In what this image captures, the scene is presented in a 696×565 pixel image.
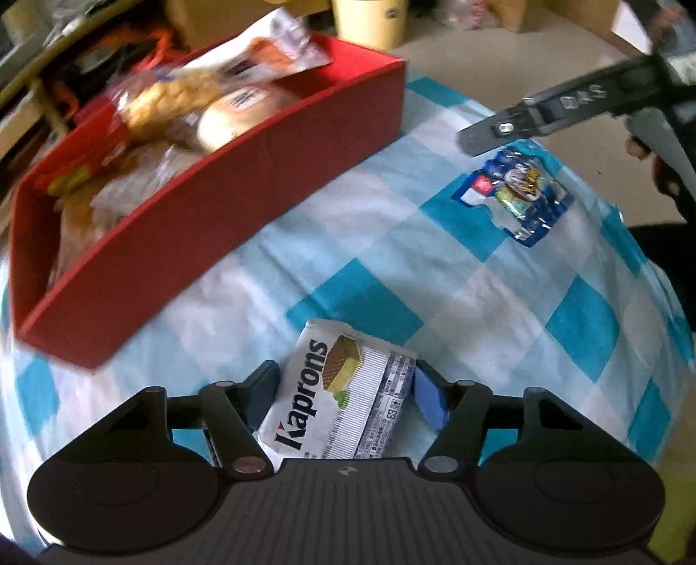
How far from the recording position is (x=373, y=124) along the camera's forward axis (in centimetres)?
19.9

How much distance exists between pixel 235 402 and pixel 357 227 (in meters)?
0.121

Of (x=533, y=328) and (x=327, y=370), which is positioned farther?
(x=533, y=328)

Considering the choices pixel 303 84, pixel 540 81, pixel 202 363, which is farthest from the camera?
pixel 540 81

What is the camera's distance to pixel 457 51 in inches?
31.76

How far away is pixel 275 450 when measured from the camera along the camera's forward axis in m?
0.128

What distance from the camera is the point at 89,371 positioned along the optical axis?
0.482ft

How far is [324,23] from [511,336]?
1.176 metres

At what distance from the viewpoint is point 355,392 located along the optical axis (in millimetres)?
133

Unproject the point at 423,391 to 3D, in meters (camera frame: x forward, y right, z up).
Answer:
(0.123, 0.030, -0.039)

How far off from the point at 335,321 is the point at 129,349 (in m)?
0.120

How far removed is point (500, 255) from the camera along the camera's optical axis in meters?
0.176

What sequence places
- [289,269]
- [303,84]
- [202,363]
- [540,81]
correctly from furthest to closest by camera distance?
[540,81], [303,84], [289,269], [202,363]

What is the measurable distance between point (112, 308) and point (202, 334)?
53mm

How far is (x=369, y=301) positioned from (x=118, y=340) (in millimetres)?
145

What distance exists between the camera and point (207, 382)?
0.147m

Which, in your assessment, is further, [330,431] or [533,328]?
[533,328]

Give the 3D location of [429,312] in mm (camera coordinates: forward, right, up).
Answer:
(163, 42, -10)

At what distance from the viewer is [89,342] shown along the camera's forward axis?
13.8cm

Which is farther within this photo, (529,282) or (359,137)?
(359,137)

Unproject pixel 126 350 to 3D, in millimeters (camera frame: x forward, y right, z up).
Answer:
(153, -127, -32)

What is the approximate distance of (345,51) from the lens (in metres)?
0.195

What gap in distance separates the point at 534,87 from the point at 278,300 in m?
1.064
